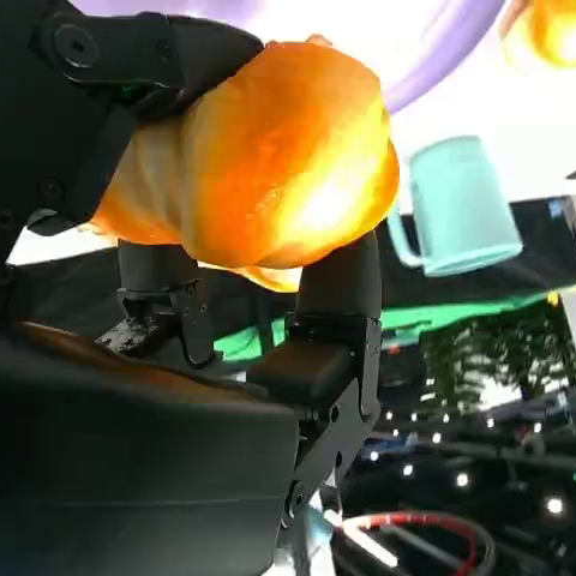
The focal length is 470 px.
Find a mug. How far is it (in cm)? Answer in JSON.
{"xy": [462, 213], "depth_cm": 35.3}
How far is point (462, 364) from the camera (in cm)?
415.2
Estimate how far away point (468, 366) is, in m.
4.145
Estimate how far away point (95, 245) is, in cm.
43.5
